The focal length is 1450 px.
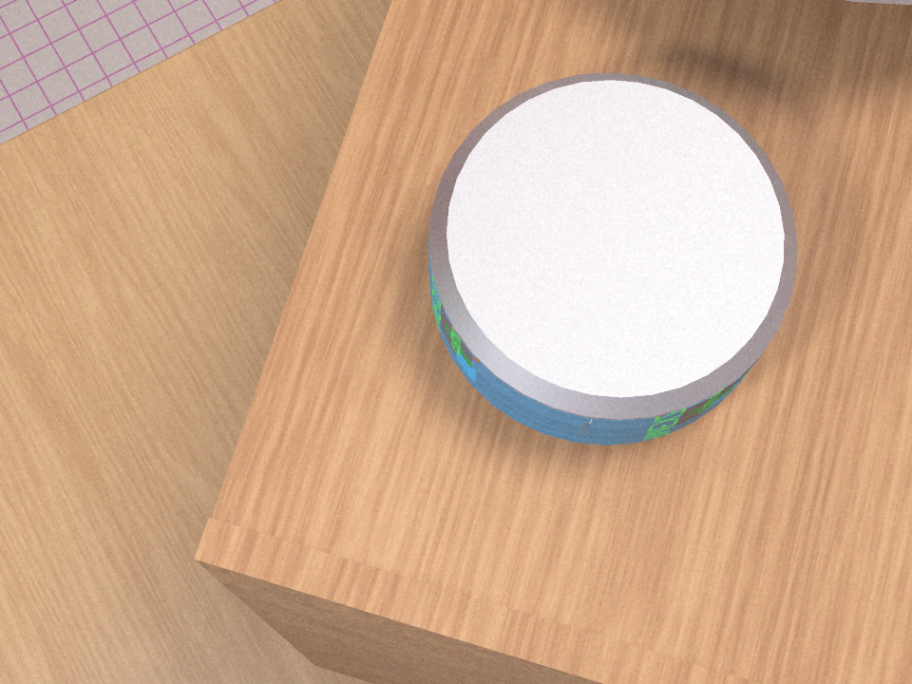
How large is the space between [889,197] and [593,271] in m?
0.094

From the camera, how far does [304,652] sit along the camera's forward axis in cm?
59.8

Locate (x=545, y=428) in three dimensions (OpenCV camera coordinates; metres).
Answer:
(0.021, 0.021, 0.343)

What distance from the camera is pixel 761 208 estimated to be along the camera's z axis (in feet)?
1.091

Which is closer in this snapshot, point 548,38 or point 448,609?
point 448,609

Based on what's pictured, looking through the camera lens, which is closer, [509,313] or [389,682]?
[509,313]

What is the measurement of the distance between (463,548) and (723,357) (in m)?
0.077

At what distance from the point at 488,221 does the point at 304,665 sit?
40.7 centimetres

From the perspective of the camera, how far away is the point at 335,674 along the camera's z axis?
685 mm

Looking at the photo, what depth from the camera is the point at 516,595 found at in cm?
34.2

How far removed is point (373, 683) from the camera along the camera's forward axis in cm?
68.3

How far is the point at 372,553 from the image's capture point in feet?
1.128

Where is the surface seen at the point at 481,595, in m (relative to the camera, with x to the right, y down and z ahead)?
(0.006, 0.060, 0.342)

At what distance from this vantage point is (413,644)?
15.40 inches

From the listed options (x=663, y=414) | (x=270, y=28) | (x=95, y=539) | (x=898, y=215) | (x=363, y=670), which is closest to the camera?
(x=663, y=414)

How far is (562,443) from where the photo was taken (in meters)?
0.352

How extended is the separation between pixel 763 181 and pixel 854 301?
4.9cm
